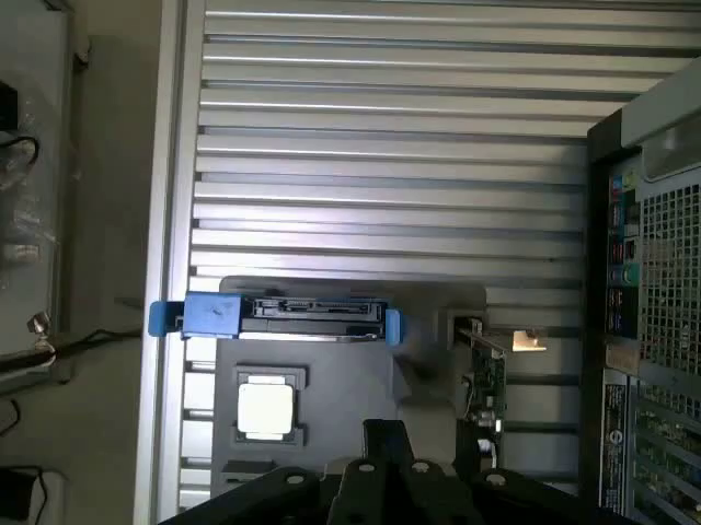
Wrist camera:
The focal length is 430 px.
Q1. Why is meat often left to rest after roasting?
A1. So it keeps more of its juices when cut.

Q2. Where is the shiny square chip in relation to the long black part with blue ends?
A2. The shiny square chip is just below the long black part in the view, in the same grey tray.

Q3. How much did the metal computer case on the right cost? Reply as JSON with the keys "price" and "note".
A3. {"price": null, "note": "The price can't be told from the photo."}

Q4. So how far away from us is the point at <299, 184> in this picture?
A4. About 364 mm

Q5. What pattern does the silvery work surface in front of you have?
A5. It has long, straight parallel grooves running across it.

